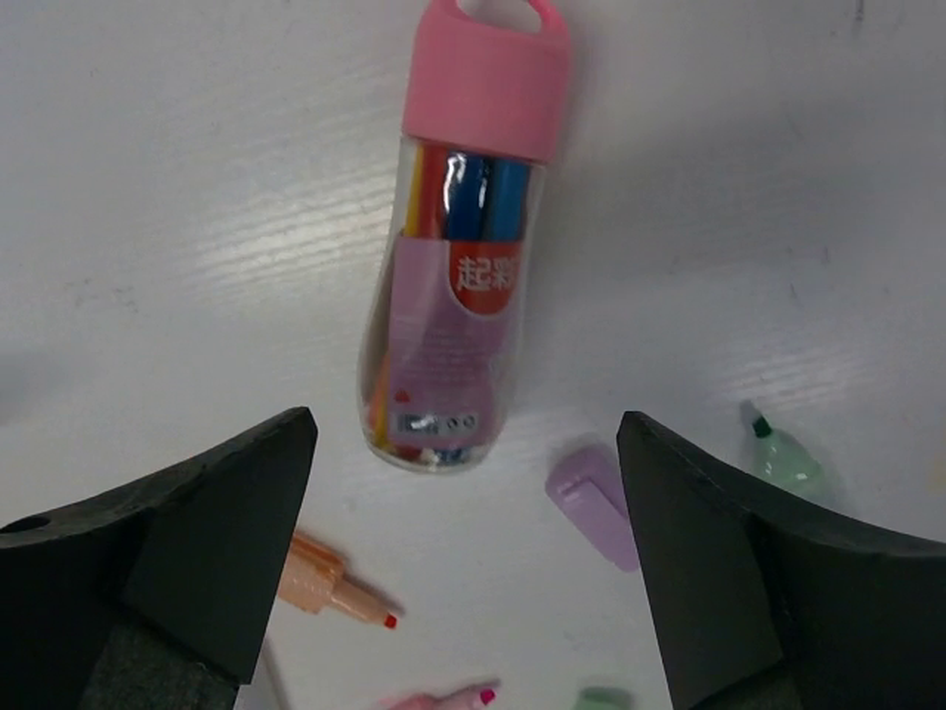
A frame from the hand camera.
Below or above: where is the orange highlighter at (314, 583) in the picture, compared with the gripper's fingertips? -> The orange highlighter at (314, 583) appears below the gripper's fingertips in the picture.
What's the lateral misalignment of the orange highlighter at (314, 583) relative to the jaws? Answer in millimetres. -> The horizontal offset in the image from the tool tip to the orange highlighter at (314, 583) is 64 millimetres left.
